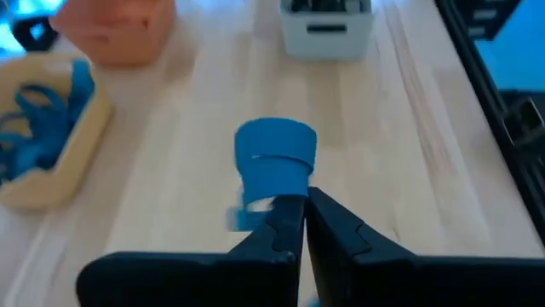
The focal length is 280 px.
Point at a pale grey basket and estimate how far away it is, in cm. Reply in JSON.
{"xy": [324, 35], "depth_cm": 39.2}
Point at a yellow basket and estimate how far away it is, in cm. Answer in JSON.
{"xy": [43, 190], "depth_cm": 30.5}
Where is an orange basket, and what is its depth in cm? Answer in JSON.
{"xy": [117, 29], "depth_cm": 39.8}
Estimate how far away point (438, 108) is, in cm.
37.8
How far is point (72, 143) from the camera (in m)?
0.335
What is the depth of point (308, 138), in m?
0.109
